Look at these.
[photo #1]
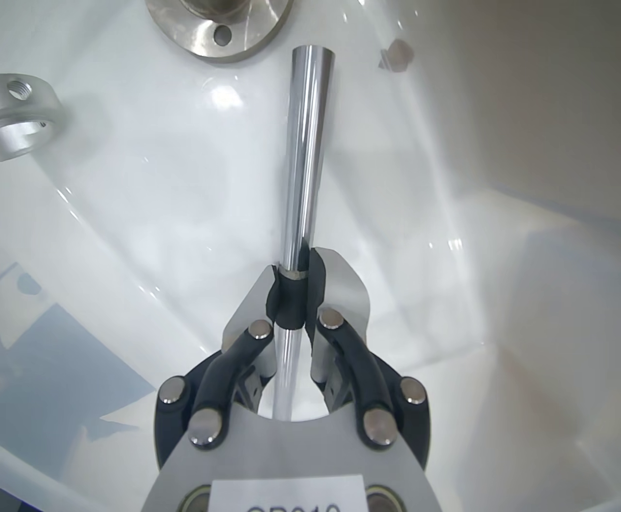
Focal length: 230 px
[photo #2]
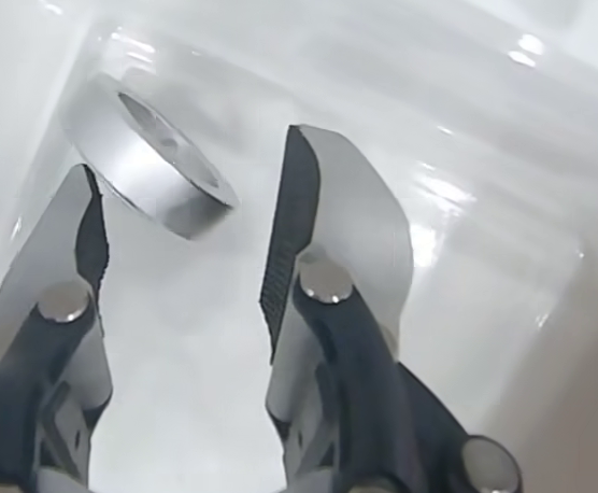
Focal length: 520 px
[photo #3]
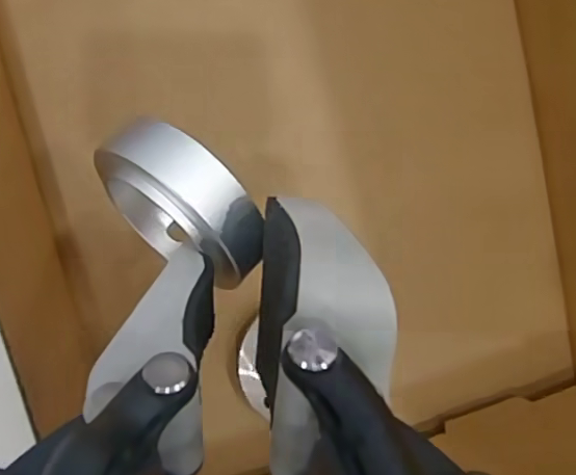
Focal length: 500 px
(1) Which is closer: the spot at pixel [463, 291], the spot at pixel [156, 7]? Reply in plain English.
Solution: The spot at pixel [156, 7] is nearer.
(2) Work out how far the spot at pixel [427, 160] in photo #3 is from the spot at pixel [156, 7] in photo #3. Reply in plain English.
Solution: It comes to 119 mm.
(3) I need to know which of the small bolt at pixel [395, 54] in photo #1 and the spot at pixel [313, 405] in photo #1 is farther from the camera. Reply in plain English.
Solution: The spot at pixel [313, 405] in photo #1 is further.
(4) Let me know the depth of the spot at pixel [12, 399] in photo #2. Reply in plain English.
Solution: Looks like 70 mm.
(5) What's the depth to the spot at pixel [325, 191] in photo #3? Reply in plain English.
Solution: It's 193 mm away.
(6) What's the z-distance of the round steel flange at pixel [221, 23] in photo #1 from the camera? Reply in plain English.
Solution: I'd estimate 79 mm.
